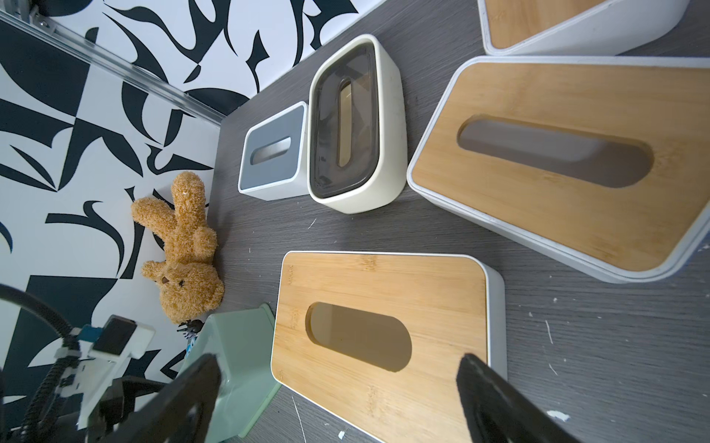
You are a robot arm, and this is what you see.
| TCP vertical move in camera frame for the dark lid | Up |
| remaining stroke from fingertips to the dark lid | 27.0 centimetres |
